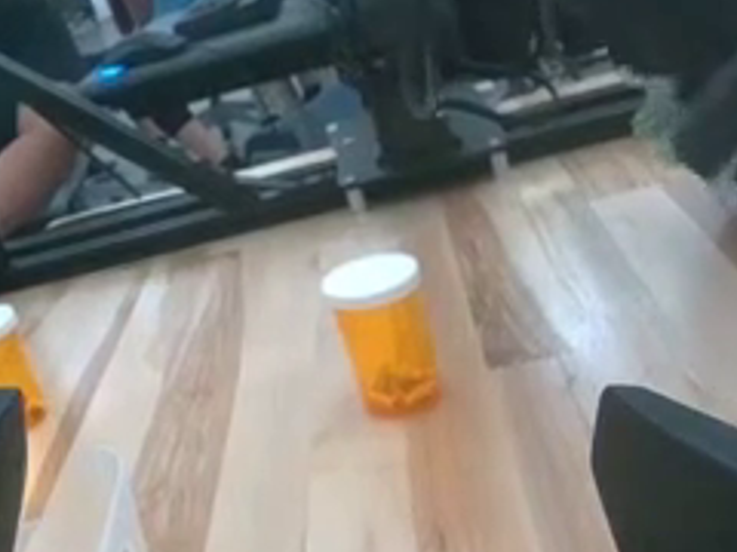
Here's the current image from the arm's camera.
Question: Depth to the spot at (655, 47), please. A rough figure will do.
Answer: It's roughly 0.41m from the lens.

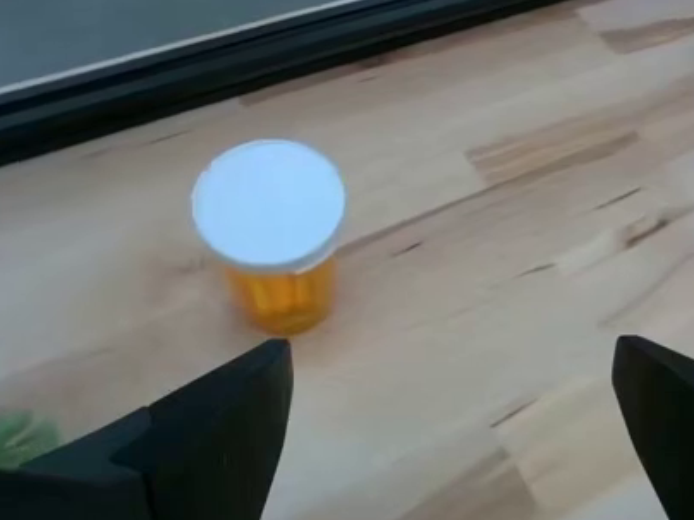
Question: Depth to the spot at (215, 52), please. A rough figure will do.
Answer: It's roughly 0.27m from the lens.

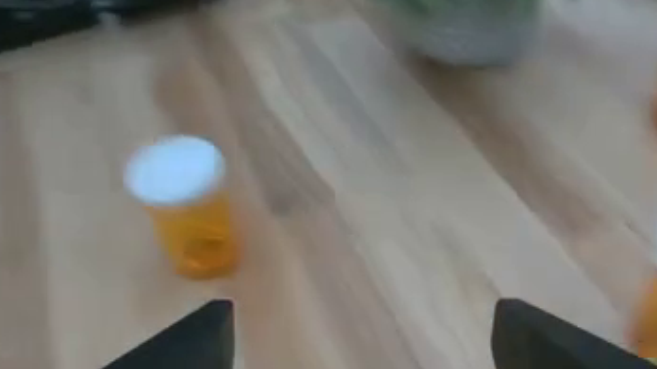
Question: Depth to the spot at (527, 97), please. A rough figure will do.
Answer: It's roughly 0.41m from the lens.

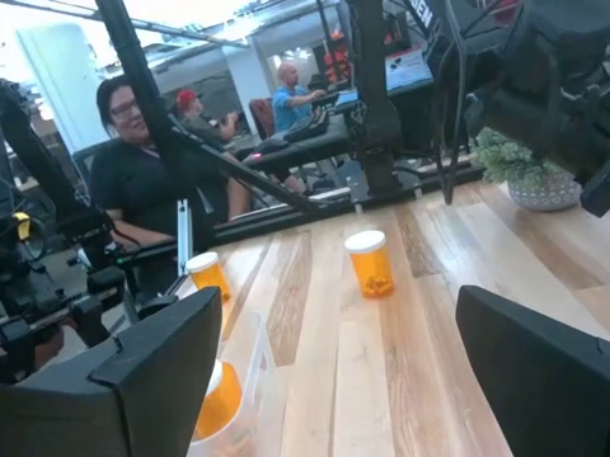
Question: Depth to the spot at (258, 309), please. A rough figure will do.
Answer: It's roughly 0.53m from the lens.

